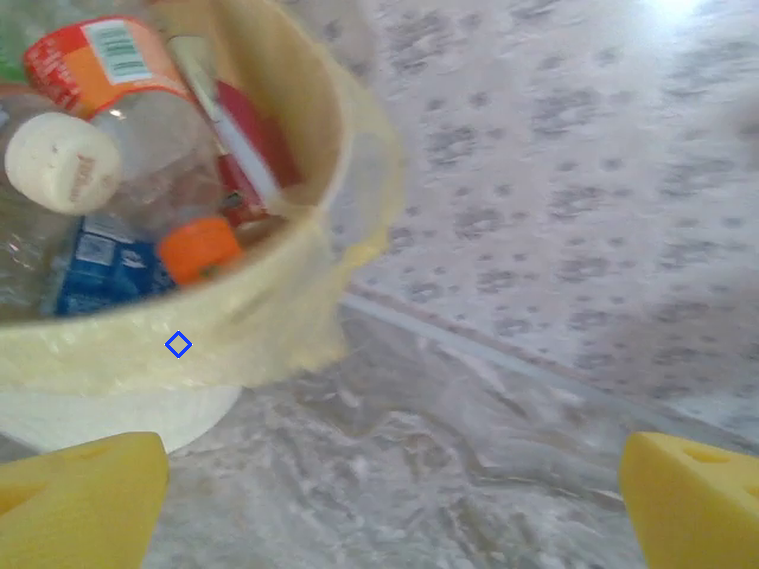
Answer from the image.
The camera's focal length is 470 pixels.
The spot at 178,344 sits 4.5 in from the gripper's fingertips.
